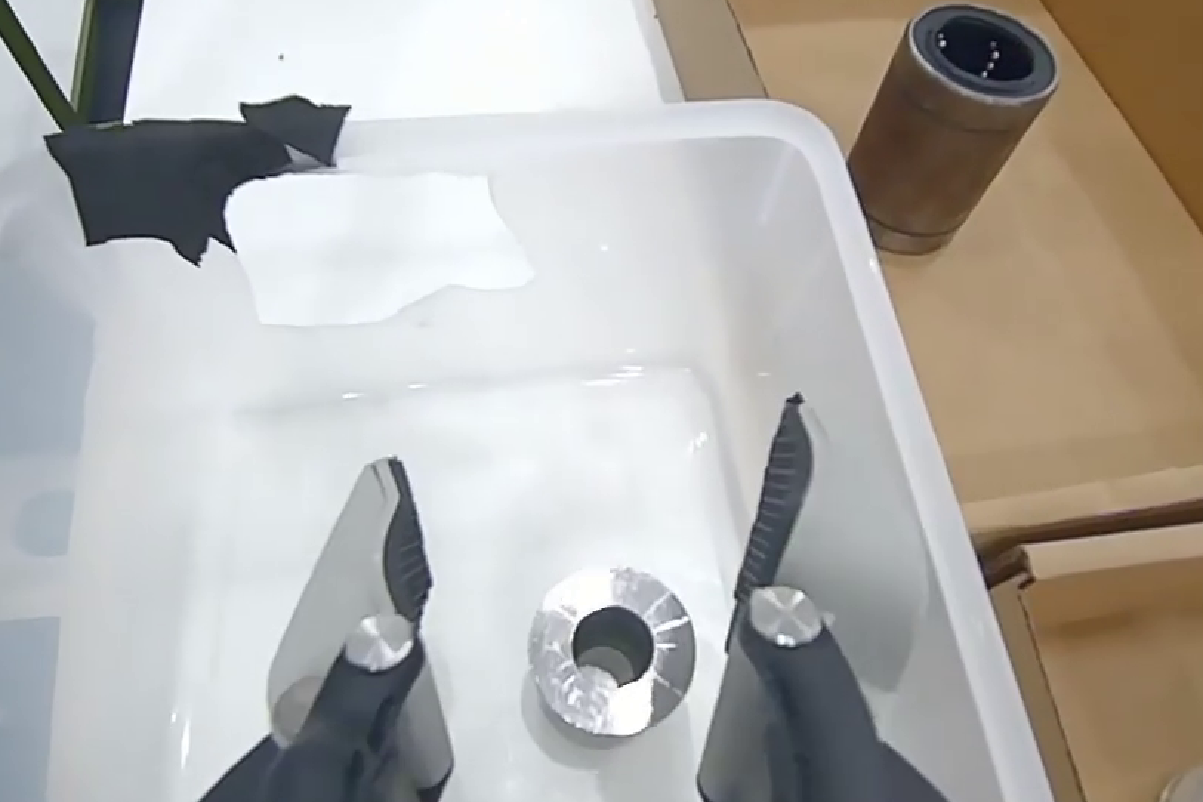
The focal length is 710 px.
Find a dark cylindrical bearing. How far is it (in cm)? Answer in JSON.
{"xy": [971, 74], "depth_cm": 21.5}
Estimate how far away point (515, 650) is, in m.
0.208
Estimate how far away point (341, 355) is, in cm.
22.9
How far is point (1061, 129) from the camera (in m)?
0.303
